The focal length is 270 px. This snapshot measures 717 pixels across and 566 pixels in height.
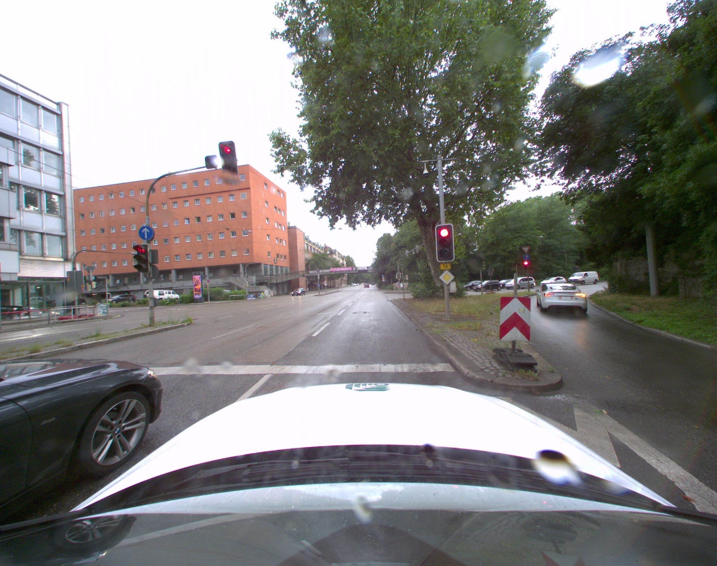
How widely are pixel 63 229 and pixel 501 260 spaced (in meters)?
65.5

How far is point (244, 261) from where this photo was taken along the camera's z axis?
56558 mm

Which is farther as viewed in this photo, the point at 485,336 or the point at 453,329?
the point at 453,329

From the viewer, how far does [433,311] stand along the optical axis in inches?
483

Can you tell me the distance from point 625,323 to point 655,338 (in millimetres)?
2778

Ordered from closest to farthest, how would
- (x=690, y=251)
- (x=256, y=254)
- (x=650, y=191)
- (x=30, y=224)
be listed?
(x=650, y=191)
(x=690, y=251)
(x=30, y=224)
(x=256, y=254)

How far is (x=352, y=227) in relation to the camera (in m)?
25.8

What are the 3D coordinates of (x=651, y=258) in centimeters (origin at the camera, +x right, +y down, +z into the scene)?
(1632, -127, 1522)

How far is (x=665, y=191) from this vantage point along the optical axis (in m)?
7.12

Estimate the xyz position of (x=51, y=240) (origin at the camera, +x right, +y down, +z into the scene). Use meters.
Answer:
(-27.40, -3.53, 23.56)

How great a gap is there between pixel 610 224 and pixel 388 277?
44.9 m

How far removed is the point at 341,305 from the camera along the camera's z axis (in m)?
20.4

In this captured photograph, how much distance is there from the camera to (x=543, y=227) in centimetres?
5831

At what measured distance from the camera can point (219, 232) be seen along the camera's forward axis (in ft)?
190

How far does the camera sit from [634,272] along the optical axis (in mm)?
18069

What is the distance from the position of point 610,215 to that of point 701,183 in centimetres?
1254

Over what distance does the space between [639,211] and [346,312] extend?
17.7 meters

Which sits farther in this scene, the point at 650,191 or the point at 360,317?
the point at 360,317

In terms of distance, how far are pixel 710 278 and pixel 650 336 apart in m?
5.02

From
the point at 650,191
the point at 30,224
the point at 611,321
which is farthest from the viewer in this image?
the point at 30,224

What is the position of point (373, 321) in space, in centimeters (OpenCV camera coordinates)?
(42, 162, 1107)

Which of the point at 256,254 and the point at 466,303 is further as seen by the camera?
the point at 256,254

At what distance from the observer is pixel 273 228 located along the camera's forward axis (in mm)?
65693
